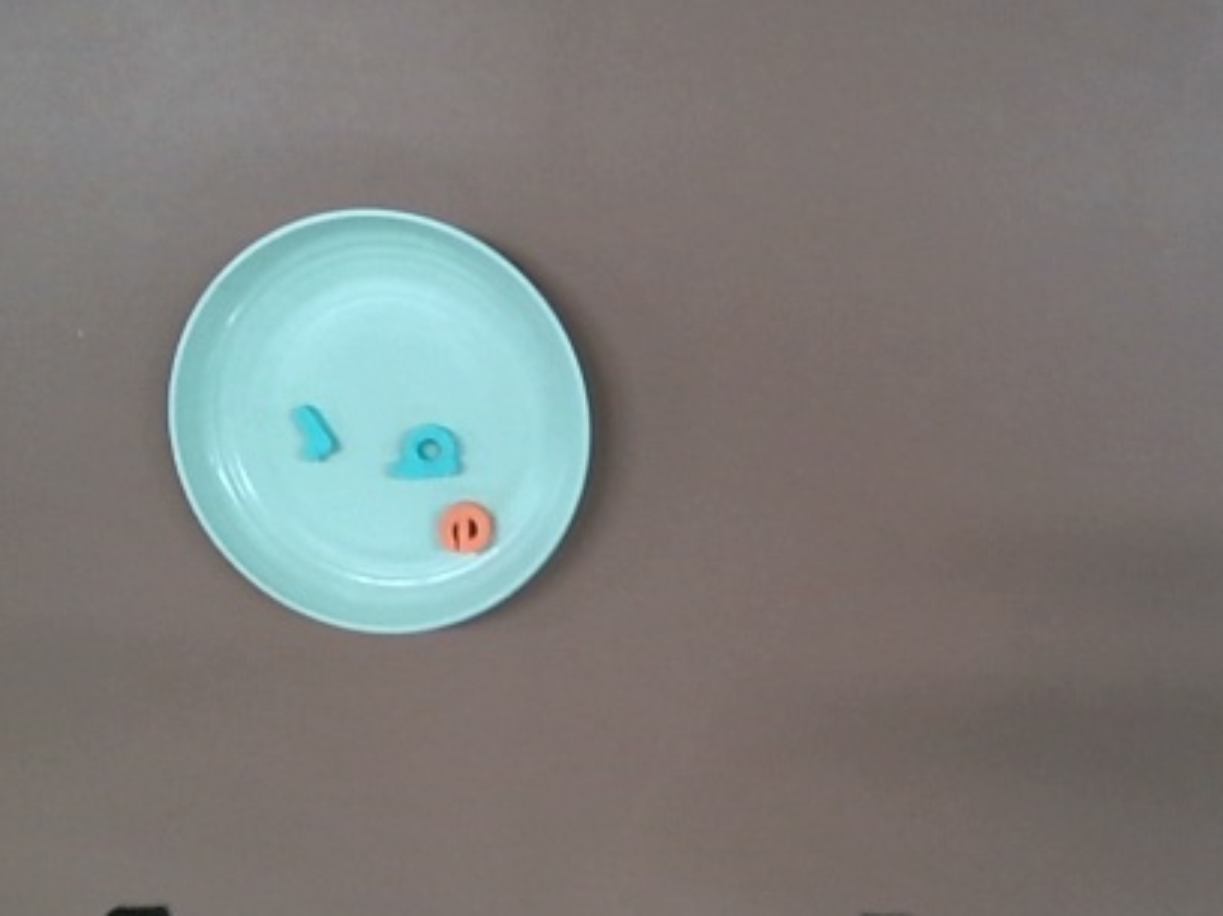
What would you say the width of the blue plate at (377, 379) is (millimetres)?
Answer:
198 mm
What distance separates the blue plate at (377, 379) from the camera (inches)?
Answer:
21.8 in
